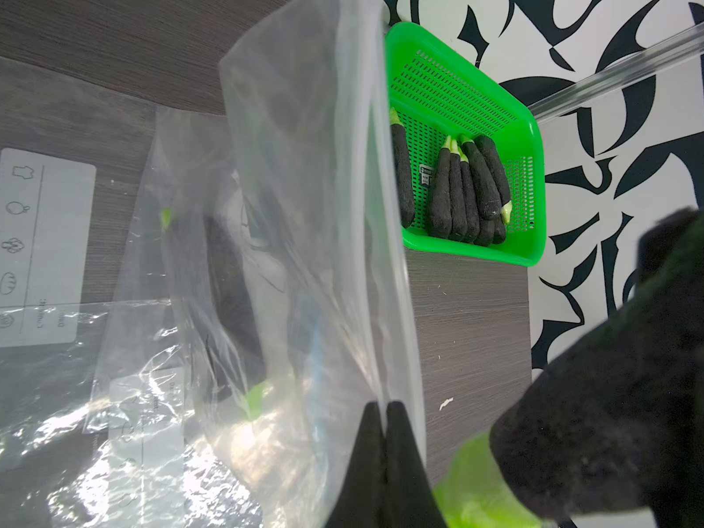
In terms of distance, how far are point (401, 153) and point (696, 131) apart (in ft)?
1.76

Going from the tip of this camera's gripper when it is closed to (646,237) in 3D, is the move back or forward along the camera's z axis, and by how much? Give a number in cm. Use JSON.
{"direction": "back", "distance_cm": 2.2}

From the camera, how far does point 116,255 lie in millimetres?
276

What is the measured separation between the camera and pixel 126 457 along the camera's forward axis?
0.897 ft

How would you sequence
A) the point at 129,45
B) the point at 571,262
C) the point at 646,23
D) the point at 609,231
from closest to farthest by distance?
the point at 129,45 < the point at 646,23 < the point at 609,231 < the point at 571,262

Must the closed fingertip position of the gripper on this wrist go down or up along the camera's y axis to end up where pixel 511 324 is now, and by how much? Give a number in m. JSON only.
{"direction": "down", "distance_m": 0.070}

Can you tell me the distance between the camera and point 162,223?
0.960 feet

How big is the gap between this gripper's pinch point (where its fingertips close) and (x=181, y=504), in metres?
0.30

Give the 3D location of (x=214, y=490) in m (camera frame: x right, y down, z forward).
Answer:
(-0.130, 0.203, 0.302)

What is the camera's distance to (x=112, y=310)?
273 millimetres

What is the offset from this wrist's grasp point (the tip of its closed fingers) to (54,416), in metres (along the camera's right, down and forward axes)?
(-0.236, 0.062, 0.157)

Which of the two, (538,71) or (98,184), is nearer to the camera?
(98,184)

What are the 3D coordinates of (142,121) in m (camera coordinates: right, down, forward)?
(-0.193, -0.125, 0.290)

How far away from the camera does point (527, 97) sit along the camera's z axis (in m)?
0.64

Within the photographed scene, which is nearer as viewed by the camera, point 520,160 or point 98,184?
point 98,184

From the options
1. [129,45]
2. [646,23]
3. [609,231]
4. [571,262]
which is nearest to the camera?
[129,45]

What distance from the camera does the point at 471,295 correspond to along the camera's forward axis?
53.2cm

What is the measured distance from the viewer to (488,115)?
1.550ft

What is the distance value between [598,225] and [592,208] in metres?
0.04

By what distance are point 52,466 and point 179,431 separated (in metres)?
0.08

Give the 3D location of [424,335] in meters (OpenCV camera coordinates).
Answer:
(0.117, 0.105, 0.462)

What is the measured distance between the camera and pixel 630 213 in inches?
20.74

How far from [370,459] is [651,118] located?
773 millimetres

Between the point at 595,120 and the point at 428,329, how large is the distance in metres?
0.56

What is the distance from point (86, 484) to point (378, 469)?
311 mm

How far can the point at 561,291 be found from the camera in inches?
24.64

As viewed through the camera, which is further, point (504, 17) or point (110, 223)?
point (504, 17)
